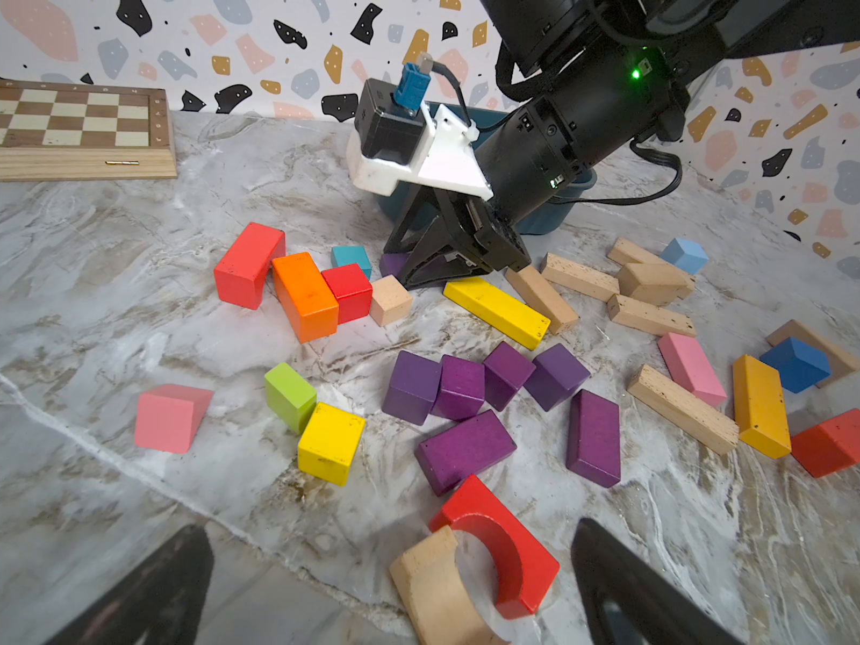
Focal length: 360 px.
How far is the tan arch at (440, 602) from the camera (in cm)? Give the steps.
Actual size ≈ 3.1 cm
Edges: (409, 619), (466, 590)
Apparent size = sqrt((466 - 409)^2 + (619 - 590)^2) = 64 px
Distance from the camera = focal length * actual size / apparent size = 360 * 3.1 / 64 = 17.4 cm
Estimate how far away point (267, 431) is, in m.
0.220
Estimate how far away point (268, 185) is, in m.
0.377
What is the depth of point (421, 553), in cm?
16.9
